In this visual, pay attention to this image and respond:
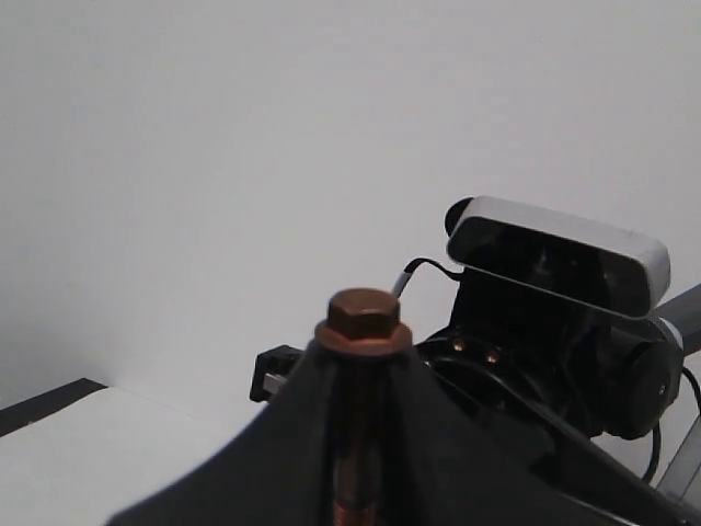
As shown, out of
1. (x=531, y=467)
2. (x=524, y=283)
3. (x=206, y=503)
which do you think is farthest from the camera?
(x=524, y=283)

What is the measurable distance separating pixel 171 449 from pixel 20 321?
37.3cm

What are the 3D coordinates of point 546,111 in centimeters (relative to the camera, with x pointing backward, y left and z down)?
(-61.3, -21.9, -14.5)

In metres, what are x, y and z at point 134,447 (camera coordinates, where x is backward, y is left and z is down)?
(-0.690, 0.275, 0.263)

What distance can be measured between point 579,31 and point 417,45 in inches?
6.95

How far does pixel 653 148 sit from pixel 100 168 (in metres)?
0.730

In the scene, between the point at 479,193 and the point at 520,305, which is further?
the point at 479,193

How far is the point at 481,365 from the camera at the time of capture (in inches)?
7.40

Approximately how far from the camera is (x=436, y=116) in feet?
2.131

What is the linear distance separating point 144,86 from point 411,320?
49.3 cm

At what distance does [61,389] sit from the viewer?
2.611 ft

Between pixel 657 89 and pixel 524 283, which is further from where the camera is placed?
pixel 657 89

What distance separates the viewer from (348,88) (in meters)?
0.676

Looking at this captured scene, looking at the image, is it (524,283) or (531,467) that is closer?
(531,467)

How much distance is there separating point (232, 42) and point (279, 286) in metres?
0.332

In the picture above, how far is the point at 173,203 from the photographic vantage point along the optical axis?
781mm

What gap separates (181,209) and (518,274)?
653 mm

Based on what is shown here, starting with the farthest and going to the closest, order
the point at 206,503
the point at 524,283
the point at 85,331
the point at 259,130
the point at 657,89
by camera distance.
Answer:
the point at 85,331, the point at 259,130, the point at 657,89, the point at 524,283, the point at 206,503

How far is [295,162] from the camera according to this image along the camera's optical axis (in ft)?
2.351

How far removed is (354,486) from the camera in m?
0.107

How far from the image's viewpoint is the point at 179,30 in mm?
735

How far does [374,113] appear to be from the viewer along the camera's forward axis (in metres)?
0.672

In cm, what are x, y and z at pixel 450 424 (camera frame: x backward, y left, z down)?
(-8.4, -1.5, 2.9)
